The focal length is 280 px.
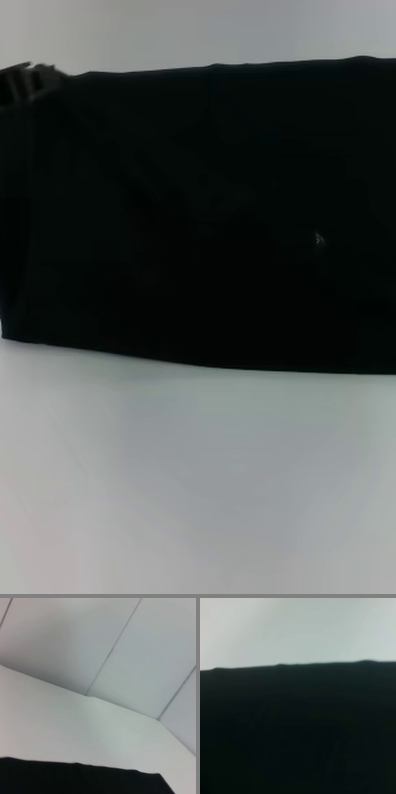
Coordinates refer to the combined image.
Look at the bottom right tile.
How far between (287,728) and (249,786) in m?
0.104

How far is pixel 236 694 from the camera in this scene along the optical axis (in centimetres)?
54.3

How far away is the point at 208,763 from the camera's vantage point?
1.419 ft

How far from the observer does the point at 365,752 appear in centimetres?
36.8

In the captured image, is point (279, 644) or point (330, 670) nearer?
point (330, 670)

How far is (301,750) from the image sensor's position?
15.74 inches

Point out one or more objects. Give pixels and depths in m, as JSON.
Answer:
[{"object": "flat black shirt", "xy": [300, 733], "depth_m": 0.426}]

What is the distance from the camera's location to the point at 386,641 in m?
0.539

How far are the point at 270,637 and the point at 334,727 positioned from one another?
34.3 centimetres

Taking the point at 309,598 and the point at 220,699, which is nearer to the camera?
the point at 220,699

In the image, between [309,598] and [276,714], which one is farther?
[309,598]

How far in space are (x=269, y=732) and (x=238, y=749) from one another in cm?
5.3

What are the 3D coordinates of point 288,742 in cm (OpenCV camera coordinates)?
(-1.5, 7.0, 41.7)

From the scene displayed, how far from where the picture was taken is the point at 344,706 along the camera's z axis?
1.444 ft

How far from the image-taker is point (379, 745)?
370mm

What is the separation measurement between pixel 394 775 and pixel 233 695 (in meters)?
0.332

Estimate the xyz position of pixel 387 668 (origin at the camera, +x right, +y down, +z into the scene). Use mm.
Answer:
(155, -47, 479)

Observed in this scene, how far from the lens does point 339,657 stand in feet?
1.785
